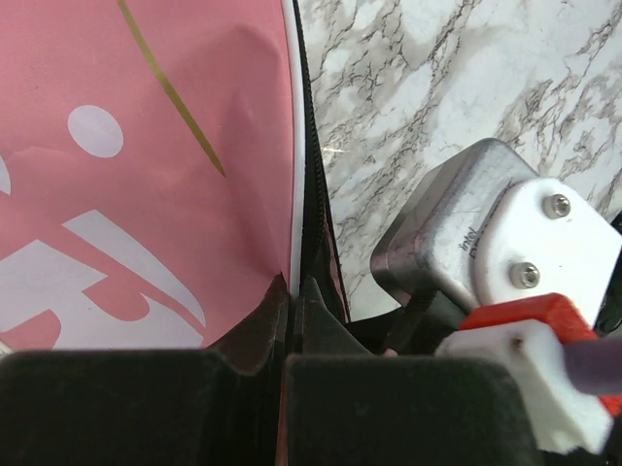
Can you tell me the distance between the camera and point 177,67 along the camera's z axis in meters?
0.199

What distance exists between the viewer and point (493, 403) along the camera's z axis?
3.1 centimetres

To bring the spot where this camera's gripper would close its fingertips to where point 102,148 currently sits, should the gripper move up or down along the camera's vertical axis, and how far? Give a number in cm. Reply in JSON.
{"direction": "up", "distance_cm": 6.8}

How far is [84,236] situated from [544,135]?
393 mm

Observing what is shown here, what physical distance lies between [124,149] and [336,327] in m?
0.176

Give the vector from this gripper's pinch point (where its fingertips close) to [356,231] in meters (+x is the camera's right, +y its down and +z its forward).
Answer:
(0.039, -0.023, 0.140)

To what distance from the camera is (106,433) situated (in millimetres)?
30

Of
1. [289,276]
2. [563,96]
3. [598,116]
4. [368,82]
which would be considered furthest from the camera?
[598,116]

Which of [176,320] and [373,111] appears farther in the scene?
[373,111]

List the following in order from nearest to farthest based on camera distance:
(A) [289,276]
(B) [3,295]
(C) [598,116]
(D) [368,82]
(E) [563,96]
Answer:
(A) [289,276] < (B) [3,295] < (D) [368,82] < (E) [563,96] < (C) [598,116]

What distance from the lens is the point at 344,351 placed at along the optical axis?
7.8 centimetres

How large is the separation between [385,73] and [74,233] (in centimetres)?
22.6

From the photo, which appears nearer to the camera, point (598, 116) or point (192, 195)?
point (192, 195)

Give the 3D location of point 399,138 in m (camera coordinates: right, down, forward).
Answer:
(0.066, -0.075, 0.289)

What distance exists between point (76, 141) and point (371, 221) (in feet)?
0.654

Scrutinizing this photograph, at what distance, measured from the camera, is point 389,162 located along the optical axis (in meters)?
0.289

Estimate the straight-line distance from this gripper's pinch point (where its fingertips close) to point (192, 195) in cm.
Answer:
10.0

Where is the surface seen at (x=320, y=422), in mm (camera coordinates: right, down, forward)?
(1, 15, 30)

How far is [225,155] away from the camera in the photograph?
201 mm

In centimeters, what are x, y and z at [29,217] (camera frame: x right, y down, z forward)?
(-15.2, -1.1, 20.2)

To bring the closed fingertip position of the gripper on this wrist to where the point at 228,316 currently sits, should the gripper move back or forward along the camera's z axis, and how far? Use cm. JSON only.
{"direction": "forward", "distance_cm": 7.5}

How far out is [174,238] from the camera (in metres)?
0.223

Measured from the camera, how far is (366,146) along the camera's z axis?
0.278 m

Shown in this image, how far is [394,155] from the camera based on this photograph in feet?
0.951

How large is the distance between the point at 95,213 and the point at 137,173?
0.107 ft

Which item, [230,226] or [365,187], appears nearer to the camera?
[230,226]

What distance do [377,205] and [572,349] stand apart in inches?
8.75
